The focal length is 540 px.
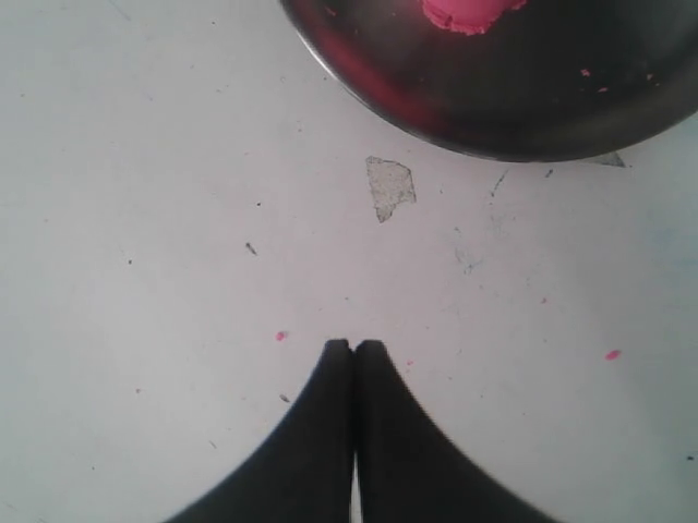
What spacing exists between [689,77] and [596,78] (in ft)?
0.131

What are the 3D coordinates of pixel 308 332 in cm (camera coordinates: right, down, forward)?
(-1.9, 4.7, 26.3)

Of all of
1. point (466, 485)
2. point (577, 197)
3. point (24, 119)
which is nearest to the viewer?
point (466, 485)

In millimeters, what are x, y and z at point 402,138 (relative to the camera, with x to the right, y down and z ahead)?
(27, -48, 259)

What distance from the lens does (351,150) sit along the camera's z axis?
0.257 meters

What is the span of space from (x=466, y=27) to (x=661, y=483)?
0.813 ft

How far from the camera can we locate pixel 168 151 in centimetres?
25.1

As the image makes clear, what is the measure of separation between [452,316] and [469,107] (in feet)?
0.332

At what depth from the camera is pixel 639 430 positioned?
0.275 meters

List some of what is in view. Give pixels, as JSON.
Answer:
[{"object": "clear scrap", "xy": [389, 185]}]

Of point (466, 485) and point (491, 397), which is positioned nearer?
point (466, 485)

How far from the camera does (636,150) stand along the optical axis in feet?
0.876

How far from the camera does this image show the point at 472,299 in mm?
267

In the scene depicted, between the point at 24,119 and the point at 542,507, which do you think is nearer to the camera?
the point at 24,119

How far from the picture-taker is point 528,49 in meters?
0.252

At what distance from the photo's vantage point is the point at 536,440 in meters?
0.272

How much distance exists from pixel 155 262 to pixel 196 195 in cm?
3.7

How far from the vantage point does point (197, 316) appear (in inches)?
10.16
